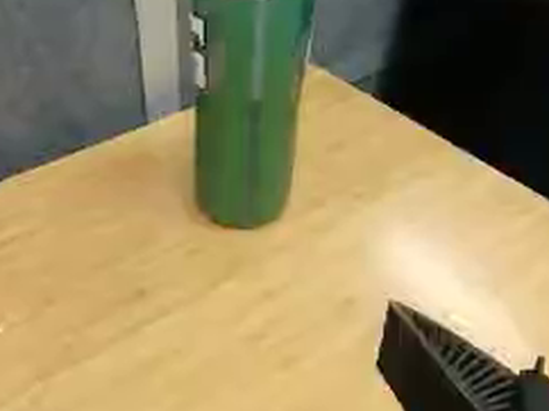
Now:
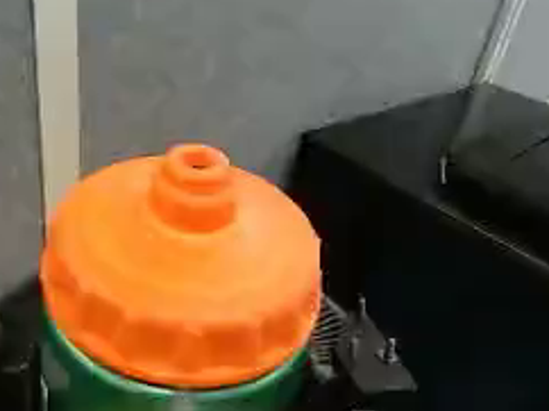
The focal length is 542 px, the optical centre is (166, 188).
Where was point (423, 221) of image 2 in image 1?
out of view
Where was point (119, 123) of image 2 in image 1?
out of view
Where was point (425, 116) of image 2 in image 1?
out of view
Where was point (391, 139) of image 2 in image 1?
out of view
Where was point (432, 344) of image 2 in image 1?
out of view
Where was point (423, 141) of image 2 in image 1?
out of view
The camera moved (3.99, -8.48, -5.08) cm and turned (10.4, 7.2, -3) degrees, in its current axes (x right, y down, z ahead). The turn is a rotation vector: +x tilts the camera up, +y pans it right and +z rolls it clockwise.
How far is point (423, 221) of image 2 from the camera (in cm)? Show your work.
Match in image 1: out of view, so can't triangulate
Estimated depth: about 60.6 cm
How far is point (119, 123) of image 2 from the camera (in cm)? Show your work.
Match in image 1: out of view, so can't triangulate
Estimated depth: about 55.9 cm
